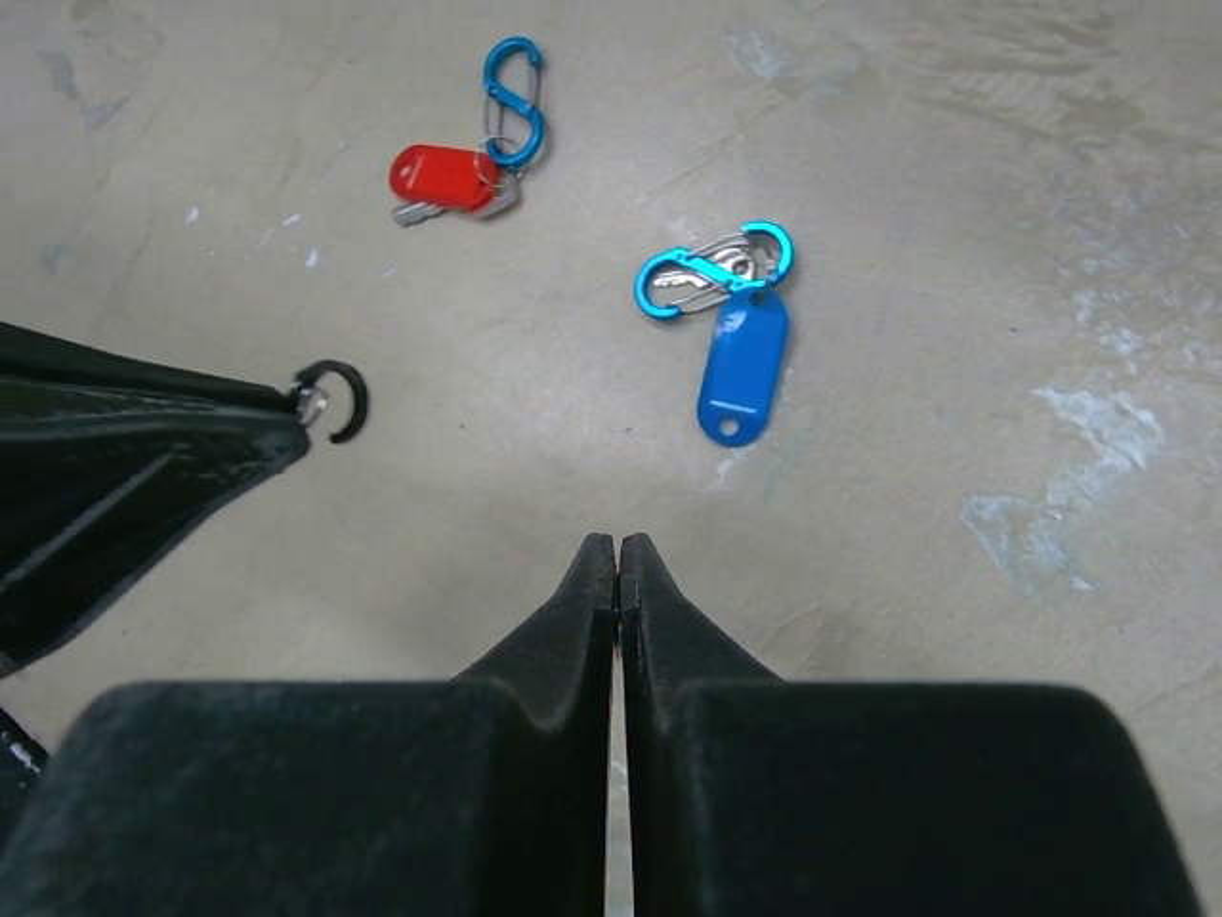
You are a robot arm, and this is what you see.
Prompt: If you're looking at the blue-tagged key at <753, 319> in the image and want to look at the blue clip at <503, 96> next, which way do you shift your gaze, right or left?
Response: Left.

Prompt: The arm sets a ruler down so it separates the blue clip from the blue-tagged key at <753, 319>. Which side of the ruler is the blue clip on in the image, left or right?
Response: Left.

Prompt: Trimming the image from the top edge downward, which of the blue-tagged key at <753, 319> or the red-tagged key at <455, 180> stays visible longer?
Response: The blue-tagged key.

